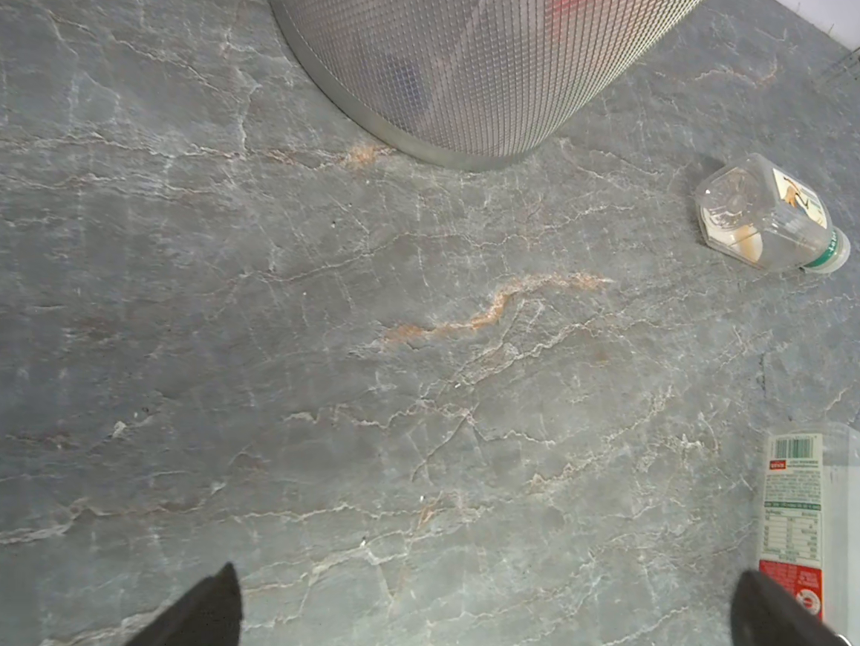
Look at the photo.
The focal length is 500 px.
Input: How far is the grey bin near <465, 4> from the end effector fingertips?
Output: My estimate: 20.7 cm.
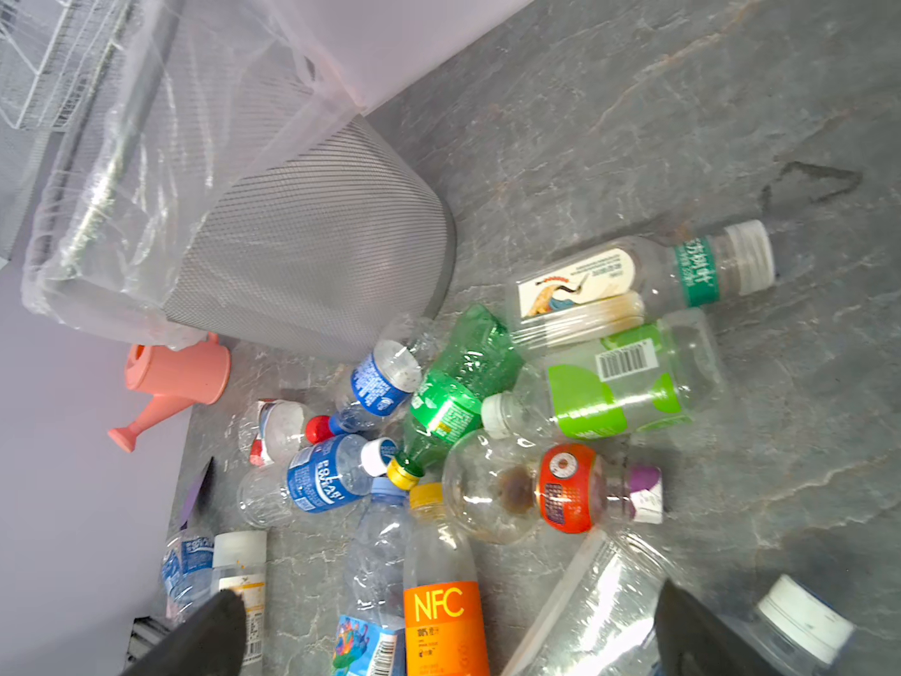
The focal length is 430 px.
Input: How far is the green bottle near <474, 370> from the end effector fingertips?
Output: My estimate: 25.1 cm.
